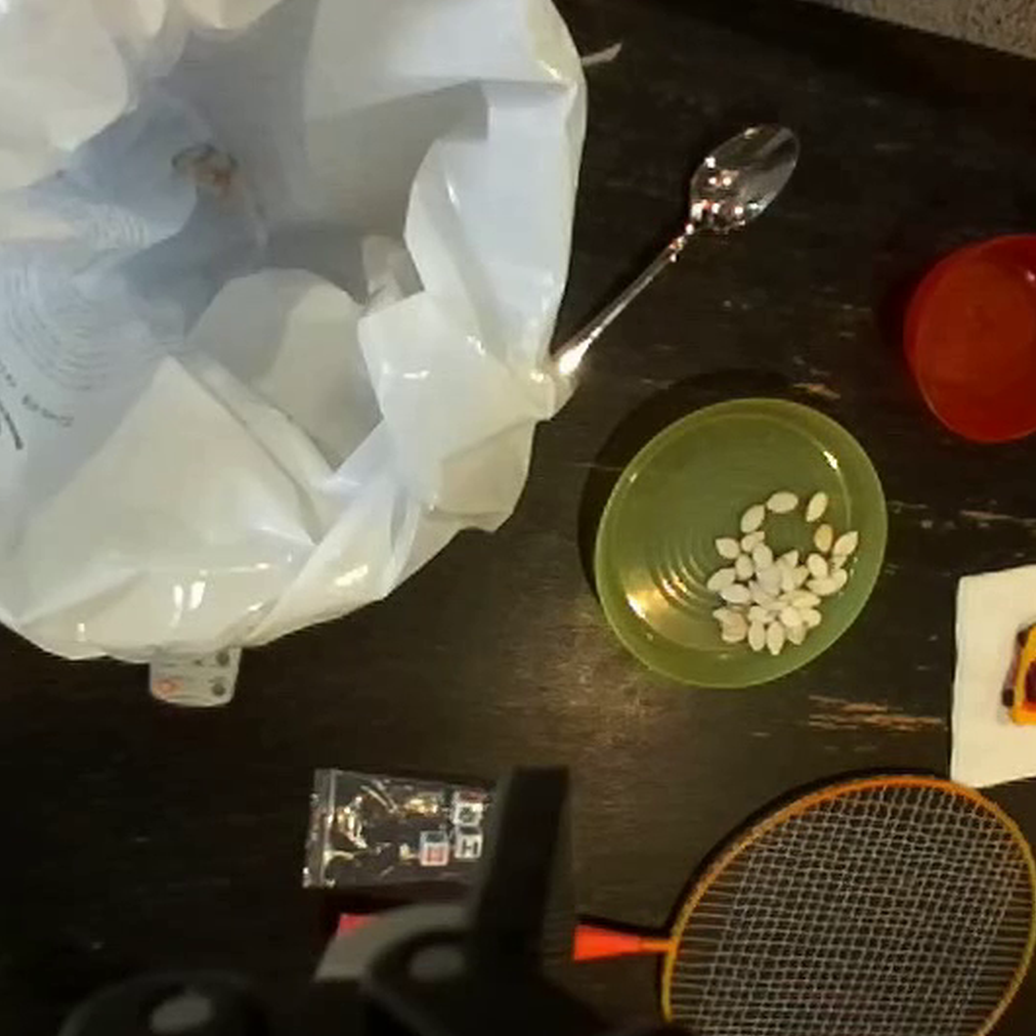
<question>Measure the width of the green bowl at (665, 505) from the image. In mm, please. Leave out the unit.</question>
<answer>191</answer>
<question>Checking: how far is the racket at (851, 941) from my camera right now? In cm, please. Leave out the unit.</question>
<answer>104.6</answer>
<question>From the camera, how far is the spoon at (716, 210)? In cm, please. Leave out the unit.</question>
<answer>79.1</answer>
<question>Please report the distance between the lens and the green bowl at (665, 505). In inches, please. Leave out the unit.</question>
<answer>33.8</answer>
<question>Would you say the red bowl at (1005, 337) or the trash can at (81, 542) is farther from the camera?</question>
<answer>red bowl</answer>
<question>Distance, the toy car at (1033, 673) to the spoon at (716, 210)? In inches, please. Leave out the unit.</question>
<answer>15.4</answer>
